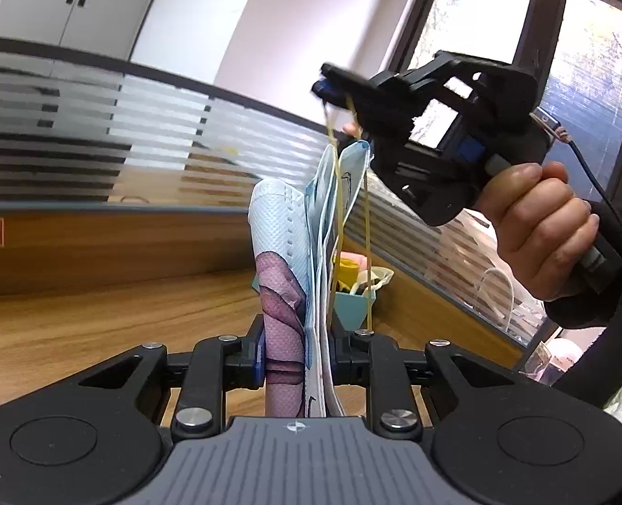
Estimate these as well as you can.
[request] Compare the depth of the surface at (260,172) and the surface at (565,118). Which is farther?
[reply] the surface at (565,118)
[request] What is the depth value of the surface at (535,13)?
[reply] approx. 1.26m
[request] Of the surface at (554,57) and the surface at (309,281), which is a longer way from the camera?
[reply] the surface at (554,57)
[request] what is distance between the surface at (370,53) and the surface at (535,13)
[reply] approx. 1.04m
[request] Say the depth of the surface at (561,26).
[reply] approx. 1.21m
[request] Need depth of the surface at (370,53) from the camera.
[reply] approx. 1.69m
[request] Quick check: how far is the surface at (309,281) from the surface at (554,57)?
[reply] approx. 2.06m
